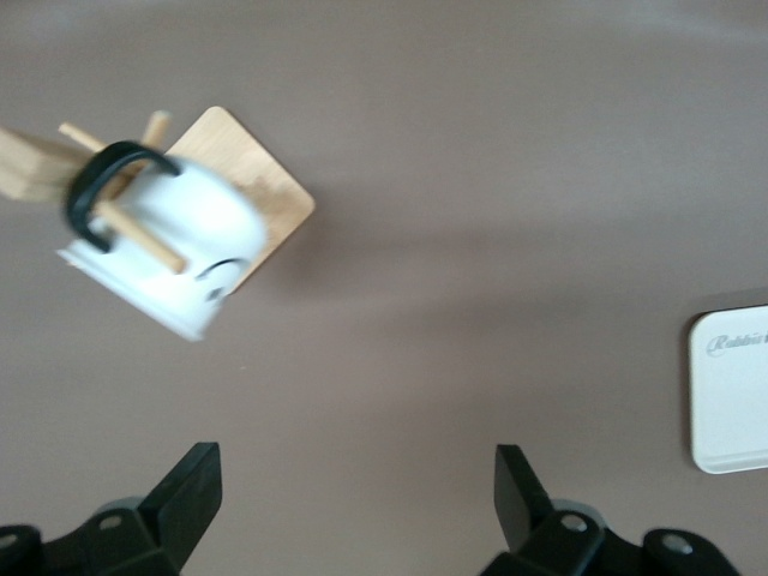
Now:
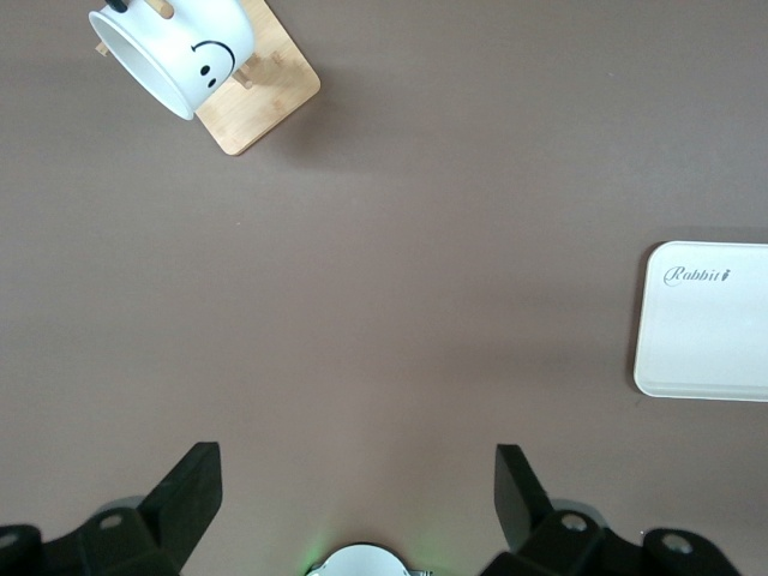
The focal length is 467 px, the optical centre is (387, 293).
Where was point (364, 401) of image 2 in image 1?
[411, 532]
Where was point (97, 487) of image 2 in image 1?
out of view
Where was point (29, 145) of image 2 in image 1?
out of view
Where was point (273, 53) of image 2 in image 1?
[256, 178]
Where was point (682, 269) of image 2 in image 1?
[724, 337]
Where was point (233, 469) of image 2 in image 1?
out of view
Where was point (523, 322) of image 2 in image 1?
[570, 419]
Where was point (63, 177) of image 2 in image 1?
[28, 346]
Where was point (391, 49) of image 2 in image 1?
[387, 155]
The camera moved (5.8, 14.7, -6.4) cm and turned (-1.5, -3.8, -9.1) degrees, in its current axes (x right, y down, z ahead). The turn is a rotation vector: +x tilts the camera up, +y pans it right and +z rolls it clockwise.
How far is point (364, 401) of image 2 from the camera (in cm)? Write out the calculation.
Same point in image 1: (411, 532)
Lens distortion: small
Corrected for the turn = (411, 532) rotated by (1.5, 3.8, 9.1) degrees = (405, 521)
Parallax in y = 521 - 401 = 120 px
Pixels from centre = 521 - 293 = 228 px
Depth = (focal length × move down - pixels from centre × move ahead) / parallax = (467 × 14.7 - 228 × (-6.4)) / 120 = (6864.9 - (-1459.2)) / 120 = 8324.1 / 120 = 69.4 cm
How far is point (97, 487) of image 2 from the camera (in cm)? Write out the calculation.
Same point in image 1: out of view, so can't triangulate
Estimated depth ≈ 72.8 cm
